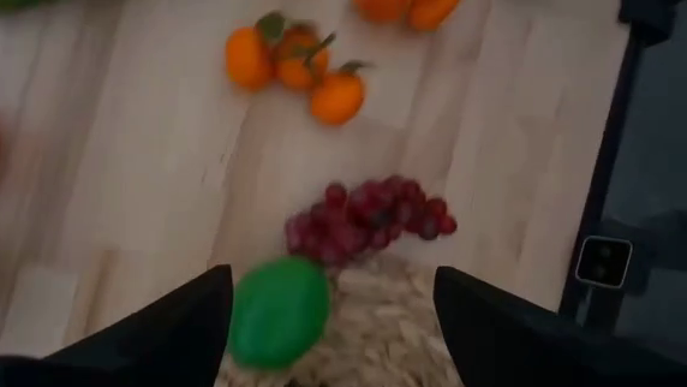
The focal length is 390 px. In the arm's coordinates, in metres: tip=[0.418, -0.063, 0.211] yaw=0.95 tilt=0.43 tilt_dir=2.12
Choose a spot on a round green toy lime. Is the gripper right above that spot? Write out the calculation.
Round green toy lime: at (282, 290)
Going straight down, the gripper lands at: (278, 258)
Error right in the picture ≈ 0.000 m
Error up in the picture ≈ -0.021 m
Picture right, in the arm's axes = (cos(yaw), sin(yaw)) = (cos(0.95), sin(0.95)) = (0.582, 0.813)
Picture up, in the arm's axes = (-sin(yaw), cos(yaw)) = (-0.813, 0.582)
Move = error right × picture right + error up × picture up = 0.000 × (0.582, 0.813) + (-0.021) × (-0.813, 0.582) = (0.017, -0.012) m
New position = tip + move = (0.418, -0.063) + (0.017, -0.012) = (0.435, -0.075) m
Distance to move = √(0.017² + (-0.012)²) = 0.021 m
Lined up (within 0.02 m)? 0.021 ≥ 0.02, so no
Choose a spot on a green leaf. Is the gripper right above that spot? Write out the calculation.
Green leaf: at (272, 23)
Going straight down, the gripper lands at: (278, 258)
Error right in the picture ≈ -0.005 m
Error up in the picture ≈ 0.171 m
Picture right, in the arm's axes = (cos(yaw), sin(yaw)) = (cos(0.95), sin(0.95)) = (0.582, 0.813)
Picture up, in the arm's axes = (-sin(yaw), cos(yaw)) = (-0.813, 0.582)
Move = error right × picture right + error up × picture up = -0.005 × (0.582, 0.813) + 0.171 × (-0.813, 0.582) = (-0.142, 0.095) m
New position = tip + move = (0.418, -0.063) + (-0.142, 0.095) = (0.276, 0.032) m
Distance to move = √((-0.142)² + 0.095²) = 0.171 m
Lined up (within 0.02 m)? 0.171 ≥ 0.02, so no
